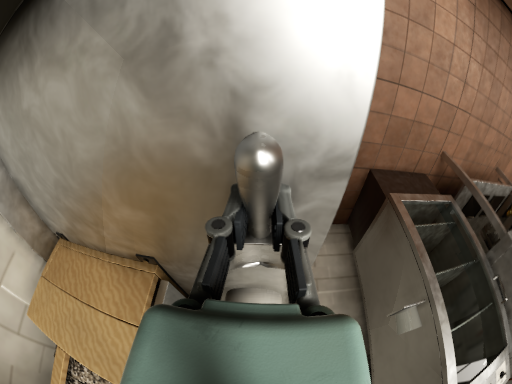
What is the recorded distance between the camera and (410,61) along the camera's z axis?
655 millimetres

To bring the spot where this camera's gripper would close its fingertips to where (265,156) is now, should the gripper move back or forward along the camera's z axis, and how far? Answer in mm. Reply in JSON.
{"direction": "back", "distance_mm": 62}

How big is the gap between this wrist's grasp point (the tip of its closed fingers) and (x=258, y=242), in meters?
0.026

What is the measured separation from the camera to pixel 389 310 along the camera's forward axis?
740mm

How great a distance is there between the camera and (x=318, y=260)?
1346 mm

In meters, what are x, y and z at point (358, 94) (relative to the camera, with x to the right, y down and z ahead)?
(0.069, -0.065, 0.108)

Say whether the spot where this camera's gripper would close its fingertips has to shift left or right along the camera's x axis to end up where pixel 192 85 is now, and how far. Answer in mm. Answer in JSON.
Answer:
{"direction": "left", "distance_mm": 45}

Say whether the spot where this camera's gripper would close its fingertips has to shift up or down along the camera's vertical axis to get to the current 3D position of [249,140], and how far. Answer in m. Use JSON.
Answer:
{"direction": "up", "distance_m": 0.032}

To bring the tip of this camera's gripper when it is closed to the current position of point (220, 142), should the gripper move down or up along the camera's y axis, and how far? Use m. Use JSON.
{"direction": "up", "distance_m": 0.049}

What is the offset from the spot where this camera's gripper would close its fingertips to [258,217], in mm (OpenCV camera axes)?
(-1, 3, -23)

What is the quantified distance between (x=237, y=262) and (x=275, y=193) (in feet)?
0.564

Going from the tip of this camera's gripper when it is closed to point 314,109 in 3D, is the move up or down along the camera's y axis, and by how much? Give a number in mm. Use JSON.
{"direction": "up", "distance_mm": 67}

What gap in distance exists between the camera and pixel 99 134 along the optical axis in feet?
0.443

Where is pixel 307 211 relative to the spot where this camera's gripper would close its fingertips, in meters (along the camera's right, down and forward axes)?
(0.048, 0.008, 0.052)

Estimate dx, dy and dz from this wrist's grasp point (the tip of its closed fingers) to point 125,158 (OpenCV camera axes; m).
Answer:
(-0.125, -0.043, 0.018)

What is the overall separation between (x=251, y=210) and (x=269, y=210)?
1.0cm

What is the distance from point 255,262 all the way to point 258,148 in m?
0.219

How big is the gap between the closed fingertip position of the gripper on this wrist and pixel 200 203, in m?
0.078

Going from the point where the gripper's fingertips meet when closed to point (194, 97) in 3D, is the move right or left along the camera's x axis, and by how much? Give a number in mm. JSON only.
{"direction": "left", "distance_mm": 44}

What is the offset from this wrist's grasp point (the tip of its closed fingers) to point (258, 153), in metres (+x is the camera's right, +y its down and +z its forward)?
(-0.002, -0.026, -0.063)
